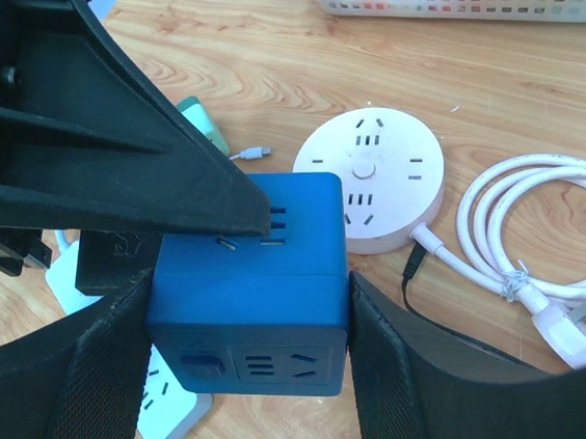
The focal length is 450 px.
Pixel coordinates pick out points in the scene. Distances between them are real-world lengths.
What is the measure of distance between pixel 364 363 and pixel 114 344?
0.063 m

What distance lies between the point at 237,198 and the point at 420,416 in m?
0.076

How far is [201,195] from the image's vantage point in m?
0.126

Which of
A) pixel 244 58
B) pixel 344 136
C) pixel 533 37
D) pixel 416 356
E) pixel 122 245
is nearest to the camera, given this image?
pixel 416 356

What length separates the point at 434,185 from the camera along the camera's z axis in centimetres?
28.3

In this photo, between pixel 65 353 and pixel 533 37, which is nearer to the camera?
pixel 65 353

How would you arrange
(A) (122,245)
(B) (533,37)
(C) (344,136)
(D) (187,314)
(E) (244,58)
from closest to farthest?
(D) (187,314), (A) (122,245), (C) (344,136), (B) (533,37), (E) (244,58)

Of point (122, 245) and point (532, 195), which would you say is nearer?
point (122, 245)

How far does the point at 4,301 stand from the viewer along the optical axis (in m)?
0.384

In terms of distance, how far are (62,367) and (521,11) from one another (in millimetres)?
372

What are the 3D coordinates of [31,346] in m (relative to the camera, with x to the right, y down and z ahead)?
(-0.051, 0.025, 0.084)

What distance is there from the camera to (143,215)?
118 millimetres

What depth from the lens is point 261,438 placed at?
276mm

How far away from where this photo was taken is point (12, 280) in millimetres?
390

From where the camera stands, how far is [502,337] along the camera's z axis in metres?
0.264

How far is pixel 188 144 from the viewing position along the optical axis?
5.15 inches

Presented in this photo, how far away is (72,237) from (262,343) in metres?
0.323

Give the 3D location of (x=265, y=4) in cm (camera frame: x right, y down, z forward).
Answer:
(-2.8, -21.4, 44.5)

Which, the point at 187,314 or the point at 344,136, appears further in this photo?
the point at 344,136

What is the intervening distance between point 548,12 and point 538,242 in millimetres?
168

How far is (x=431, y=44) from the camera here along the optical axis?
0.366 metres

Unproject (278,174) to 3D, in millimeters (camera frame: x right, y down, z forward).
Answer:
(-5, -15, 150)
